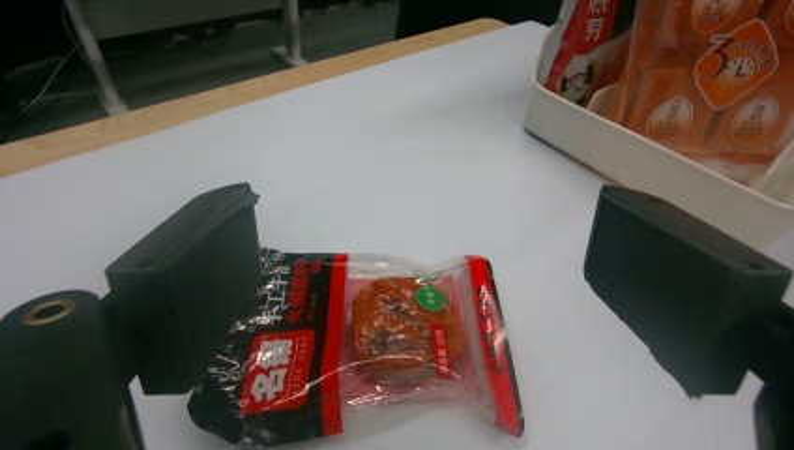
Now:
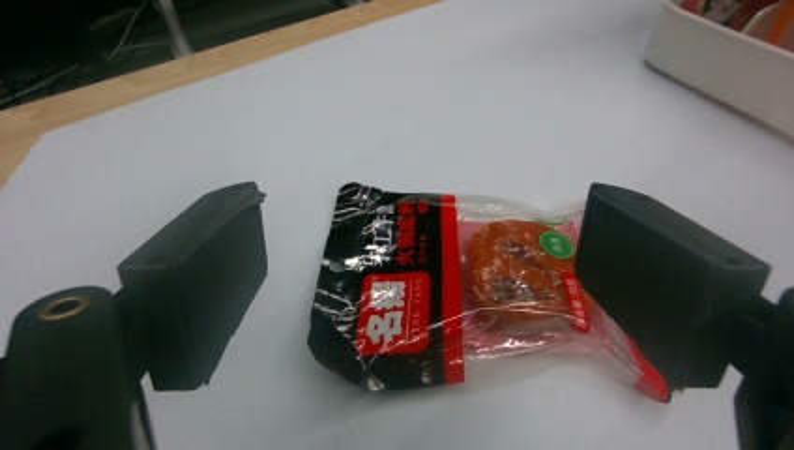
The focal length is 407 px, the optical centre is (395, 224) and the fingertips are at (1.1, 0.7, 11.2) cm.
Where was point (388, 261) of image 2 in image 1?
[279, 320]
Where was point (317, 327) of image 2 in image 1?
[202, 390]
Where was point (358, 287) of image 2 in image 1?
[248, 347]
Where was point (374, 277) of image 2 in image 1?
[264, 336]
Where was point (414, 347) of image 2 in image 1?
[294, 403]
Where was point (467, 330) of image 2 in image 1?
[343, 383]
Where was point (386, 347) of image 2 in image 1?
[268, 405]
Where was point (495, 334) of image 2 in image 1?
[370, 385]
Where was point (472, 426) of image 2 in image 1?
out of view
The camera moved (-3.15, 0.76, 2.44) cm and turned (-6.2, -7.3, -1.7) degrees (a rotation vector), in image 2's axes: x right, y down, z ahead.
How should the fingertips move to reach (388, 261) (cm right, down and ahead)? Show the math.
In image 1: (279, 320)
Lens distortion: small
Corrected for the turn = (279, 320) rotated by (6.2, 7.3, 1.7) degrees = (333, 270)
Disparity in x = 333 − 388 = -55 px
Pixels from centre = 333 − 395 = -62 px
Depth = (focal length × move right − pixels from centre × move ahead) ÷ disparity = (407 × (-3.15) − (-62) × 2.44) ÷ (-55) = (-1282.05 − (-151.28)) ÷ (-55) = -1130.77 ÷ (-55) = 20.6 cm
Right of the camera = (x − centre x) × depth ÷ focal length = (388 − 395) × 20.6 ÷ 407 = -0.4 cm
Down from the camera = (y − centre y) × depth ÷ focal length = (261 − 224) × 20.6 ÷ 407 = 1.9 cm
From the fingertips = (right, down, depth) − fingertips = (-0.4, 1.9, 20.6) − (1.1, 0.7, 11.2) = (-1.5, 1.2, 9.4) cm
Would closing now pinch that exact spot? no
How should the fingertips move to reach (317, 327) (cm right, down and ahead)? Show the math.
In image 1: (202, 390)
Lens distortion: small
Corrected for the turn = (202, 390) rotated by (6.2, 7.3, 1.7) degrees = (264, 329)
Disparity in x = 264 − 317 = -53 px
Pixels from centre = 264 − 395 = -131 px
Depth = (focal length × move right − pixels from centre × move ahead) ÷ disparity = (407 × (-3.15) − (-131) × 2.44) ÷ (-53) = (-1282.05 − (-319.64)) ÷ (-53) = -962.41 ÷ (-53) = 18.2 cm
Right of the camera = (x − centre x) × depth ÷ focal length = (317 − 395) × 18.2 ÷ 407 = -3.5 cm
Down from the camera = (y − centre y) × depth ÷ focal length = (327 − 224) × 18.2 ÷ 407 = 4.6 cm
From the fingertips = (right, down, depth) − fingertips = (-3.5, 4.6, 18.2) − (1.1, 0.7, 11.2) = (-4.6, 3.9, 7.0) cm
Would closing now pinch that exact spot? no
